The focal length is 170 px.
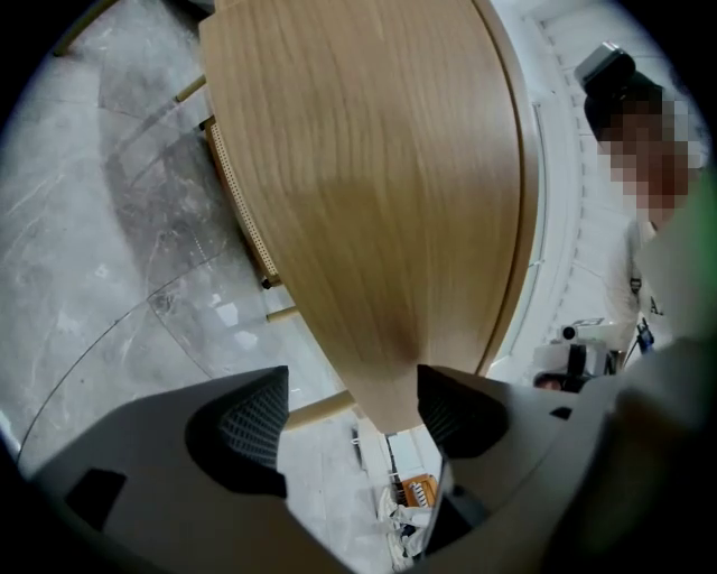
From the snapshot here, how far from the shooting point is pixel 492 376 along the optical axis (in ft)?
6.97

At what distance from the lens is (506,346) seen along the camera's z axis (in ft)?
6.57

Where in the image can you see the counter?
[371, 168]

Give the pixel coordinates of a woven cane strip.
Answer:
[236,193]
